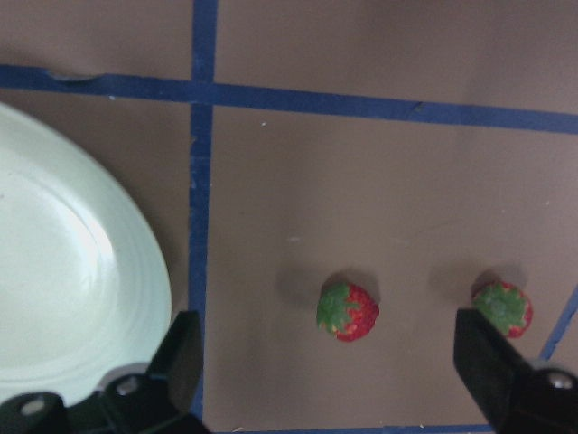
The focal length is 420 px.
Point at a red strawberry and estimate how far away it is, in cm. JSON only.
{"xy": [348, 312], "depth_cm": 22.1}
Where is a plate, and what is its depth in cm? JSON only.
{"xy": [85, 291], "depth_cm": 22.0}
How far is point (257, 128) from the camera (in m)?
0.193
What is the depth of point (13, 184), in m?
0.188
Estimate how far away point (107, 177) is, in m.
0.176
